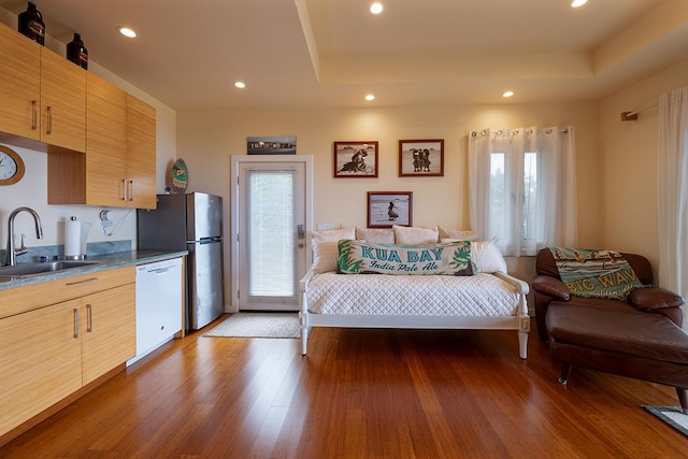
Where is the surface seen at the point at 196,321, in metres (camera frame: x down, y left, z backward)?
(0.96, 1.54, -3.10)

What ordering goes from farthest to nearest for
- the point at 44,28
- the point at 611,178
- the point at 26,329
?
1. the point at 611,178
2. the point at 44,28
3. the point at 26,329

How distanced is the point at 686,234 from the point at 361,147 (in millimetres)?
3036

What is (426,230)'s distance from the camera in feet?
11.2

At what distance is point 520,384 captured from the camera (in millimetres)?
2105

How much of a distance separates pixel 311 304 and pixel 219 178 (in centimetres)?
216

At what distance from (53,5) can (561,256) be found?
4.59 meters

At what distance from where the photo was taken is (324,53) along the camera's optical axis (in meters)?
2.96

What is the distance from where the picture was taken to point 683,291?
244 cm

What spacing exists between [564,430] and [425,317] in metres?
1.09

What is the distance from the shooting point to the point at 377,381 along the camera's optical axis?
7.03 ft

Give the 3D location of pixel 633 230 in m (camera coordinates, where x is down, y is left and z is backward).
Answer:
(0.01, -2.99, -3.07)

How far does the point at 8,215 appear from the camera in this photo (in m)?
1.99

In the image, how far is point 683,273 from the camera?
245cm

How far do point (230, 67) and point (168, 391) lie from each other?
104 inches

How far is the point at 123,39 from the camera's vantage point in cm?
226

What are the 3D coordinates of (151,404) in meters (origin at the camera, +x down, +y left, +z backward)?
(1.10, 1.21, -1.87)

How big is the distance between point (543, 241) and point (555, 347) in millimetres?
1706

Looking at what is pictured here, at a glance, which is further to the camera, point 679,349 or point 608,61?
point 608,61

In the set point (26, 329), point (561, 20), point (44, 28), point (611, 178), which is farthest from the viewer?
point (611, 178)

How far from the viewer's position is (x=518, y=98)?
3385 millimetres

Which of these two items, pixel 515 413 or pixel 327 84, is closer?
pixel 515 413

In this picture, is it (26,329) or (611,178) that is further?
(611,178)
